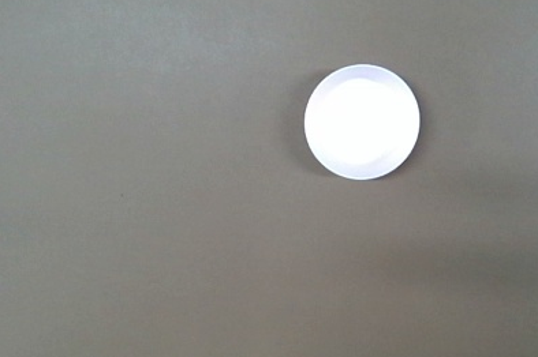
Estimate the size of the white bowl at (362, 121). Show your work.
Physical span: about 12.7 cm
Edges: (361, 64), (361, 180)
Span in pixels = 180 - 64 = 116 px
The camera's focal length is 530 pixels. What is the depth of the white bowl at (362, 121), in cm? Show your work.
Depth = focal length * physical span / span in pixels = 530 * 12.7 / 116 = 58.0 cm
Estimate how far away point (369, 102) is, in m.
0.594
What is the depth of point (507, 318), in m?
0.630
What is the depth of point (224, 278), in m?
0.643
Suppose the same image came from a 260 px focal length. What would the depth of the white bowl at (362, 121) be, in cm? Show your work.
Depth = focal length * physical span / span in pixels = 260 * 12.7 / 116 = 28.5 cm
